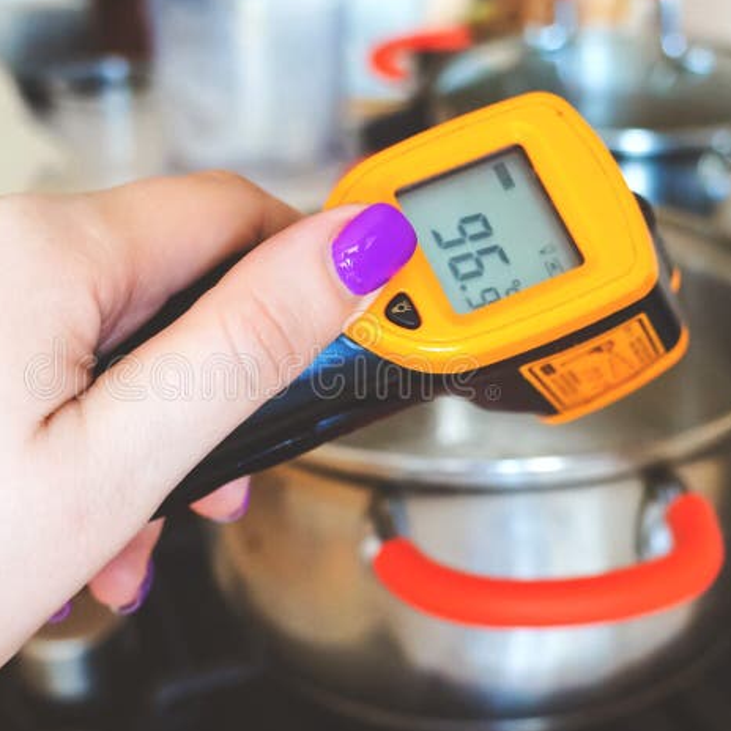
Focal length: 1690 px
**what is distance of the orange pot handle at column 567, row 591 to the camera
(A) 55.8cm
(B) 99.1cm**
A

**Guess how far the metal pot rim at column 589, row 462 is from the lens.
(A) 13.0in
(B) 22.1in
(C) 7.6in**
B

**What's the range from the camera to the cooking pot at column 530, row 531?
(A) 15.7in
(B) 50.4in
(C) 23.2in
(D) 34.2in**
C

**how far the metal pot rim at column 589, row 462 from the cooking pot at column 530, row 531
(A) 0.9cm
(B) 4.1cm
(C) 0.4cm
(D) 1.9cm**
B

